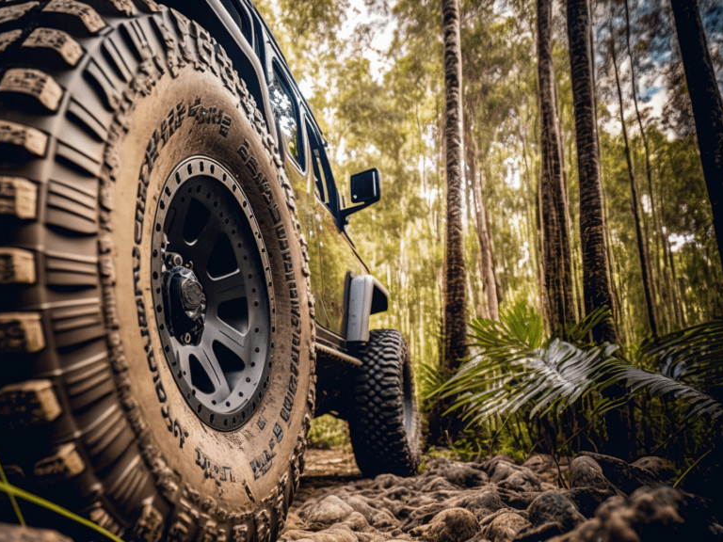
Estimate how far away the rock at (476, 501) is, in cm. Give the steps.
Opposite edges: (451, 502), (507, 507)
True size: about 21.6 cm
Apparent size = sqrt((507 - 451)^2 + (507 - 502)^2) = 56 px
Focal length: about 470 px
Distance = focal length * true size / apparent size = 470 * 21.6 / 56 = 181.3 cm
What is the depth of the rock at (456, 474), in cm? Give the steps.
Opposite edges: (427, 464), (488, 481)
True size: about 35.2 cm
Apparent size = sqrt((488 - 427)^2 + (481 - 464)^2) = 63 px
Distance = focal length * true size / apparent size = 470 * 35.2 / 63 = 262.6 cm
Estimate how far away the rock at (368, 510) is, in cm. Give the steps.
Opposite edges: (346, 500), (396, 526)
True size: about 23.6 cm
Apparent size = sqrt((396 - 346)^2 + (526 - 500)^2) = 56 px
Distance = focal length * true size / apparent size = 470 * 23.6 / 56 = 198.1 cm
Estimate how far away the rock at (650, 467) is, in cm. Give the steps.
Opposite edges: (640, 457), (673, 476)
True size: about 14.6 cm
Apparent size = sqrt((673 - 640)^2 + (476 - 457)^2) = 38 px
Distance = focal length * true size / apparent size = 470 * 14.6 / 38 = 180.6 cm
